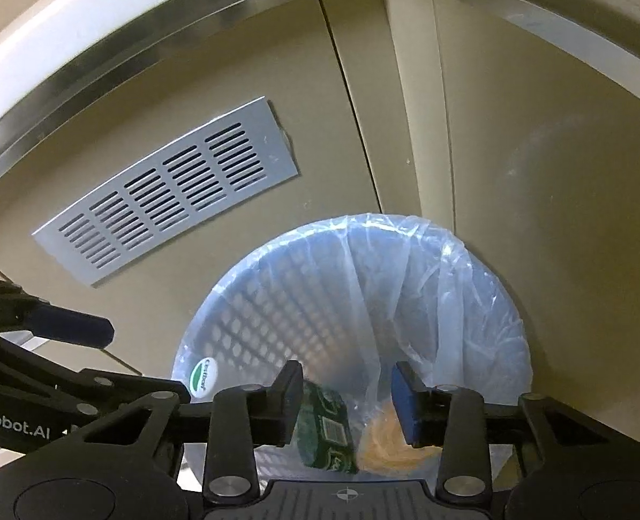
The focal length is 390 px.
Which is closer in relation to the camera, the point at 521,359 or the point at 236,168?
the point at 521,359

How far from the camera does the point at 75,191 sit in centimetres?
27.3

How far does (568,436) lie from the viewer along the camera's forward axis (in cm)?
6.8

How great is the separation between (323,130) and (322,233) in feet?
0.274

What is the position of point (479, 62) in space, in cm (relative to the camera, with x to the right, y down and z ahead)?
(8.0, -10.2, 17.6)

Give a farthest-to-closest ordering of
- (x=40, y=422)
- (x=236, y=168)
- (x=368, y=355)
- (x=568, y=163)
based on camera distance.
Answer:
1. (x=368, y=355)
2. (x=236, y=168)
3. (x=568, y=163)
4. (x=40, y=422)

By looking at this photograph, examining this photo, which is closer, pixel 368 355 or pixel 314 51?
pixel 314 51

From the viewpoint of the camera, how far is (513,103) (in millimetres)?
164

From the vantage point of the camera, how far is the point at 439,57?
21.5 cm

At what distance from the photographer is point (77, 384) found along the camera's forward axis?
0.364 feet

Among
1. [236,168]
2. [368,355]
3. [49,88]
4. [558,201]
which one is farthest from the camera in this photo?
[368,355]

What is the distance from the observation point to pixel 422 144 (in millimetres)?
325

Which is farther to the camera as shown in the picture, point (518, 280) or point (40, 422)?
point (518, 280)

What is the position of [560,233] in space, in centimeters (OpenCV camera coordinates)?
(11.8, -1.4, 17.2)

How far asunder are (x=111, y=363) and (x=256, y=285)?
0.253 m

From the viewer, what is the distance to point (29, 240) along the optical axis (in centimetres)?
28.3

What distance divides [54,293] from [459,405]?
386 millimetres

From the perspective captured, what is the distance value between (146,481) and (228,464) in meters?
0.015

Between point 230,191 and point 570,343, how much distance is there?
27.7 centimetres

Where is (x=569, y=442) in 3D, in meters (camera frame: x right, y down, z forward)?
(0.053, 0.039, 0.067)

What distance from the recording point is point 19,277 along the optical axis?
0.303 meters

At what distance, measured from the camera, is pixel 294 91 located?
28.1 cm

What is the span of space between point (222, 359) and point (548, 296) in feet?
0.804
